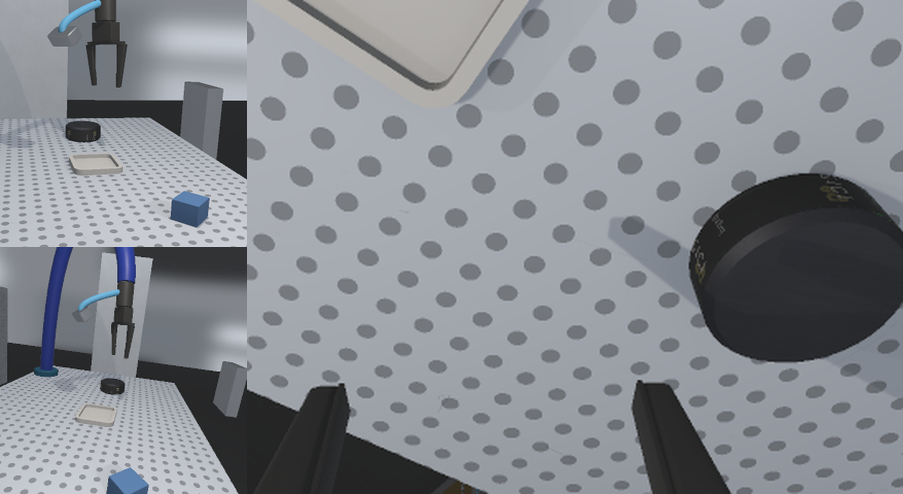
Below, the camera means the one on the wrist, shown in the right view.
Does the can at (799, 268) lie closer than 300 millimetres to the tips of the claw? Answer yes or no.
yes
